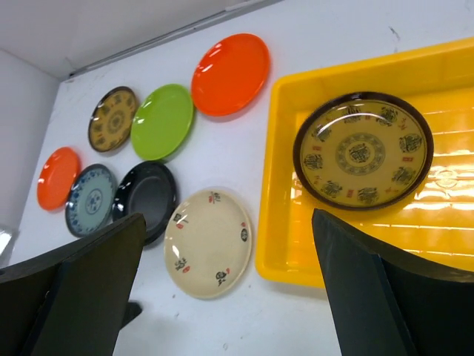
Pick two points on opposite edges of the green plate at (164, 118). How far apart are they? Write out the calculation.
Physical size ~ 14.5 cm
Edges: (135, 149), (189, 95)
Size in the image = sqrt((189 - 135)**2 + (149 - 95)**2) = 76 px
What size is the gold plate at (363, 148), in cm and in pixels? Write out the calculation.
Physical size ~ 15.0 cm
Edges: (293, 150), (432, 150)
Size in the image = 432 - 293 = 139 px
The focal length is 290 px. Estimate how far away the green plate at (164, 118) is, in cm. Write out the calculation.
Distance = focal length * physical size / size in the image = 290 * 14.5 / 76 = 55.3 cm
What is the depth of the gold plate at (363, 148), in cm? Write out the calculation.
Distance = focal length * physical size / size in the image = 290 * 15.0 / 139 = 31.3 cm
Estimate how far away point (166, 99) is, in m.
0.552
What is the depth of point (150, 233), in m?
0.476
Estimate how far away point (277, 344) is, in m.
0.345
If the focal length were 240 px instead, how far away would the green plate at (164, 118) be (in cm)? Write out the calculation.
Distance = focal length * physical size / size in the image = 240 * 14.5 / 76 = 45.8 cm
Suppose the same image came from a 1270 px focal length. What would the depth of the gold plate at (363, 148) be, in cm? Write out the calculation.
Distance = focal length * physical size / size in the image = 1270 * 15.0 / 139 = 137.1 cm
